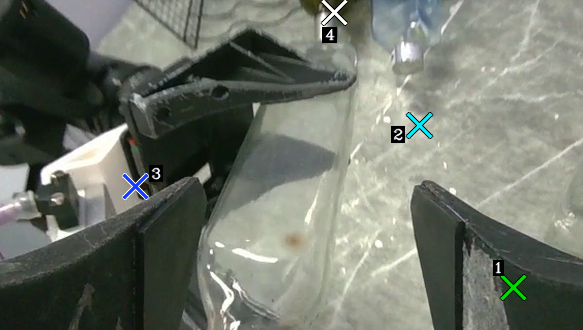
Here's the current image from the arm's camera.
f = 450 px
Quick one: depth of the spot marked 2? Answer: 49.7 centimeters
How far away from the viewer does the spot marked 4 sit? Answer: 52.8 centimeters
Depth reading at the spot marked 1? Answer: 6.8 centimeters
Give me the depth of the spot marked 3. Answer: 26.9 centimeters
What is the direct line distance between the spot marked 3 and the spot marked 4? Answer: 35.5 centimeters
